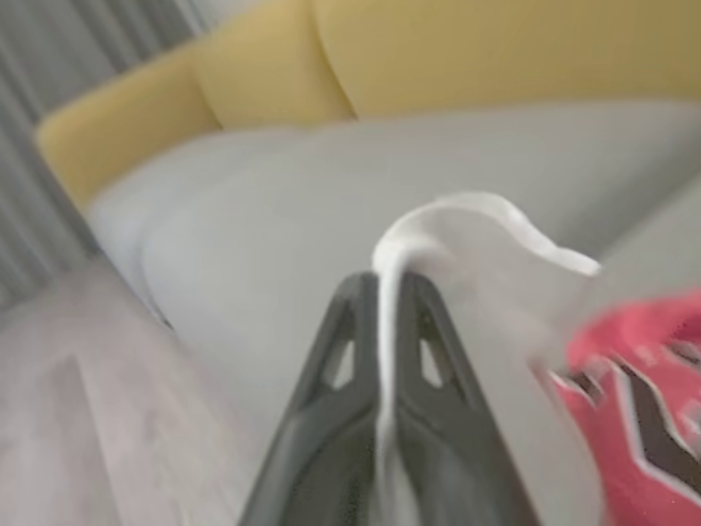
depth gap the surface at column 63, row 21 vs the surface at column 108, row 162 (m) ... 0.7
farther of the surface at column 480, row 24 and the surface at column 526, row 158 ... surface at column 480, row 24
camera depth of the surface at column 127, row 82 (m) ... 2.7
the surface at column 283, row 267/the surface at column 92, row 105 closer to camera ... surface at column 283, row 267
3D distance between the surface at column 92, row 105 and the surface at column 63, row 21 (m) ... 1.0
